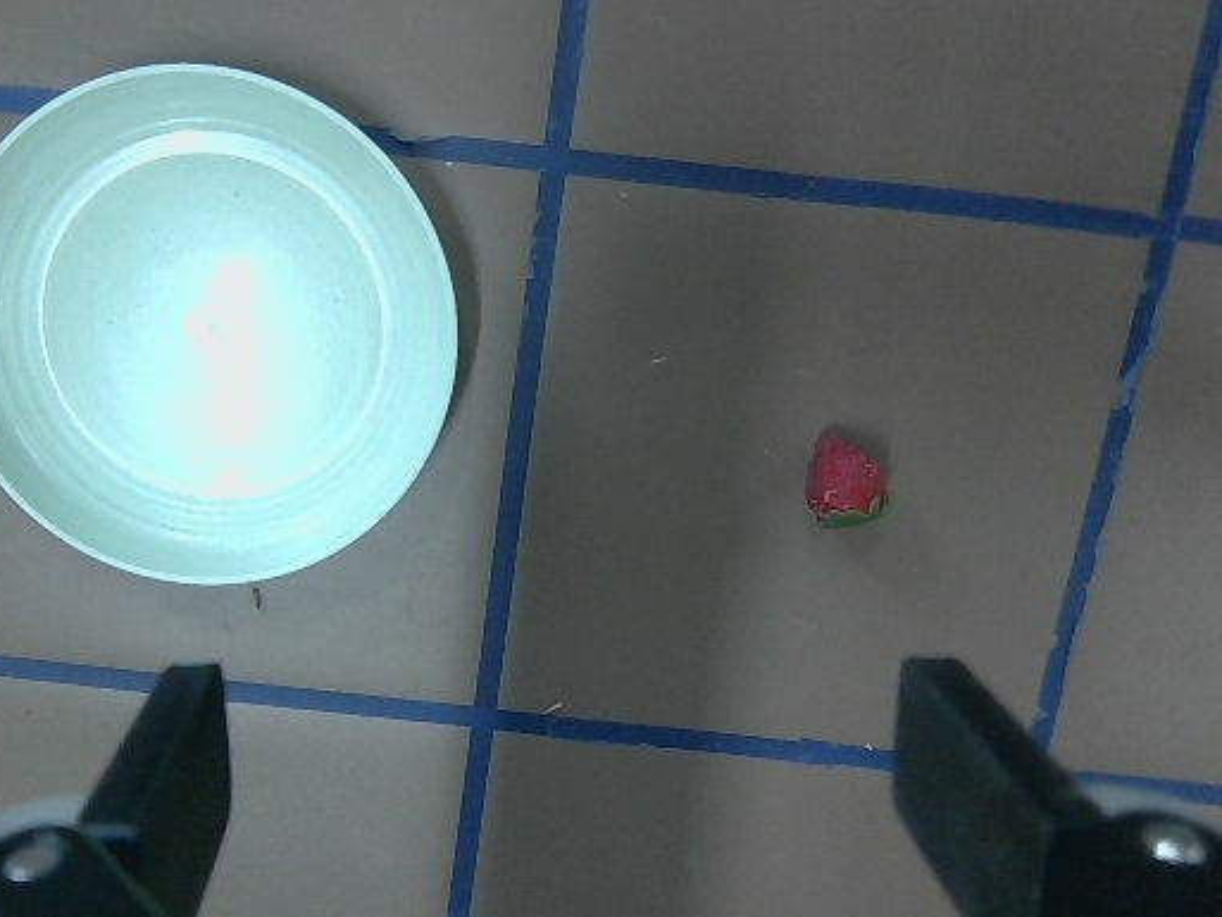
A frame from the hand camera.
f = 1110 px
If a lidar swept both from the same distance, which of the plate at (x=198, y=294) or the red strawberry at (x=849, y=489) would it hit with fewer beams?
Answer:
the red strawberry
Facing the lens head-on, would the plate at (x=198, y=294) be off to your right or left?
Answer:
right
For the sentence 'the red strawberry at (x=849, y=489) is ___ than the plate at (x=198, y=294)', which word would give a wrong statement, smaller or bigger?
Answer:
bigger
If a hook dragged the red strawberry at (x=849, y=489) horizontally until it reached the nearer side edge of the picture, would it move left or right?
Answer:
right
